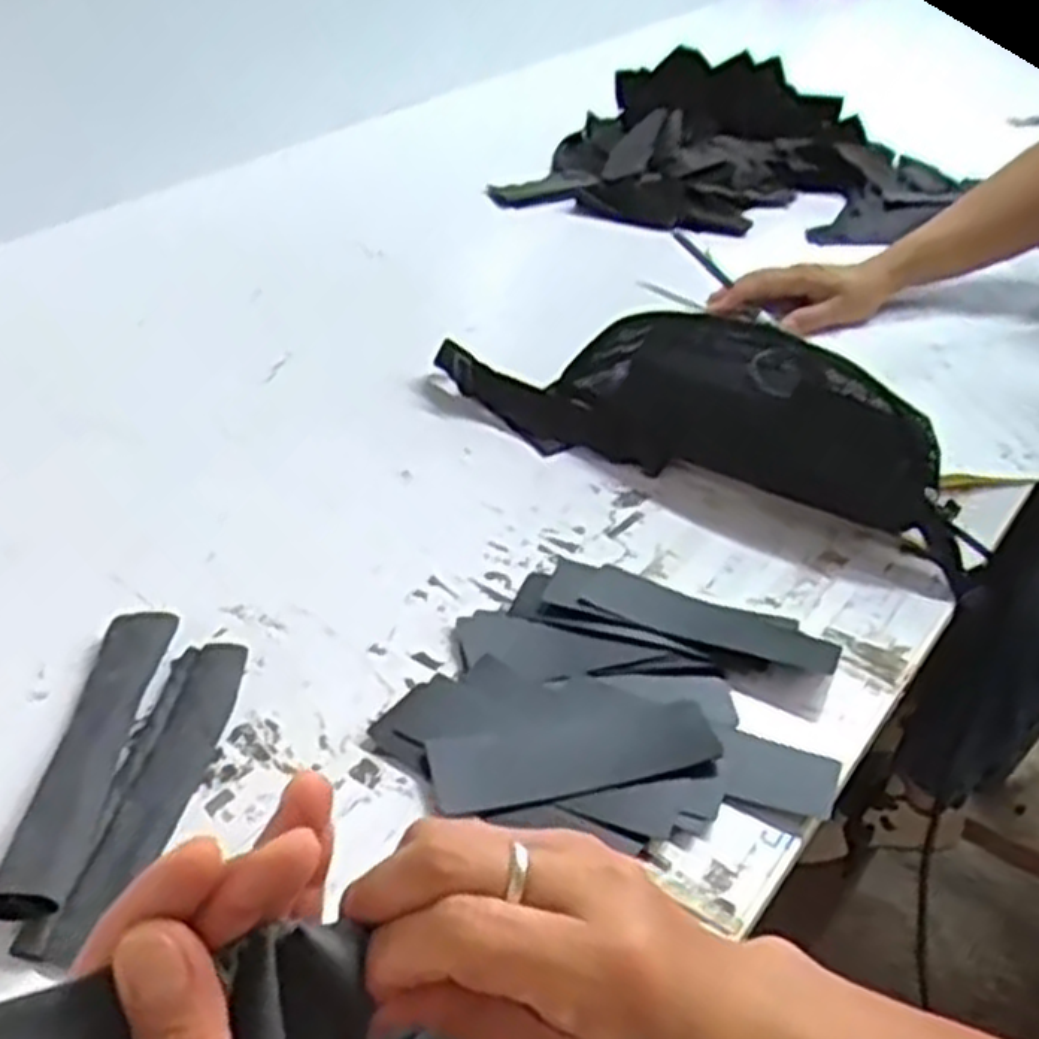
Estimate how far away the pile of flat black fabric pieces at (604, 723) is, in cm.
59.8
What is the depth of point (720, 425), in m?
0.71
